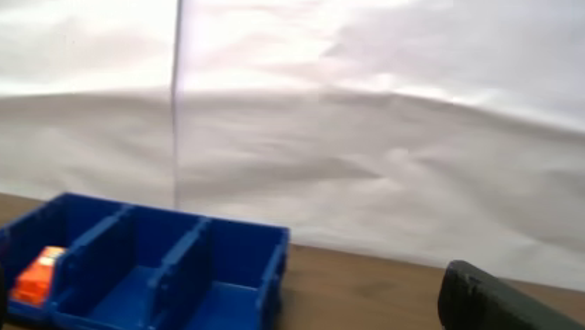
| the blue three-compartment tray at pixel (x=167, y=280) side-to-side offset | 5.8 cm to the left |
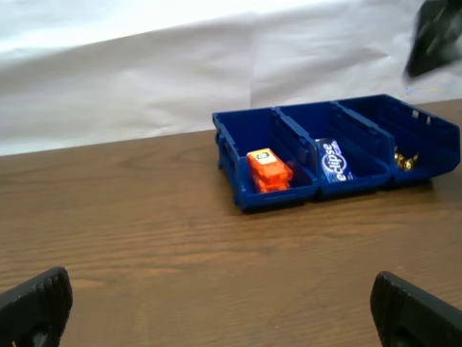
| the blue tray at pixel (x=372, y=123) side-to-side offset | 18.8 cm to the right |
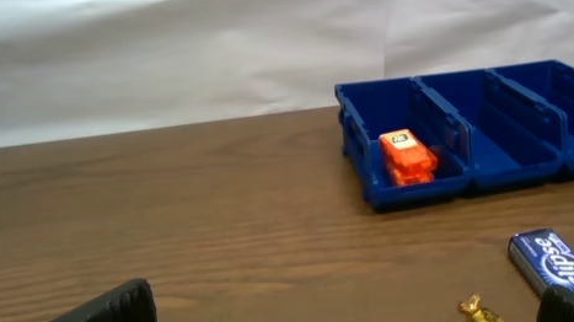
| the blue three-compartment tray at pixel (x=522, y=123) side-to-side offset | 18.2 cm to the right |
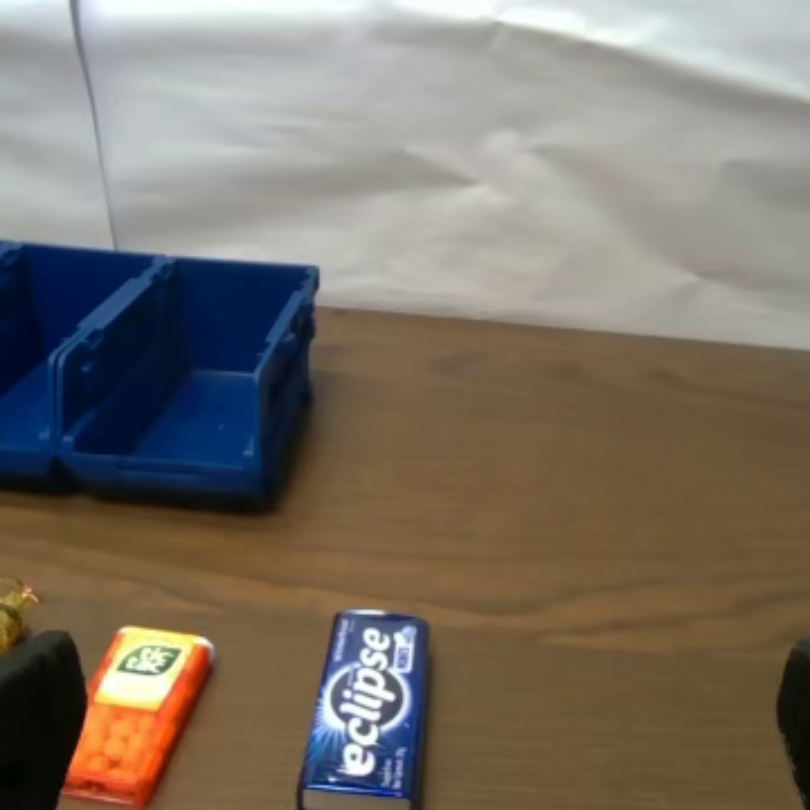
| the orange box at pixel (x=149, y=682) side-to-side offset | 10.8 cm to the left |
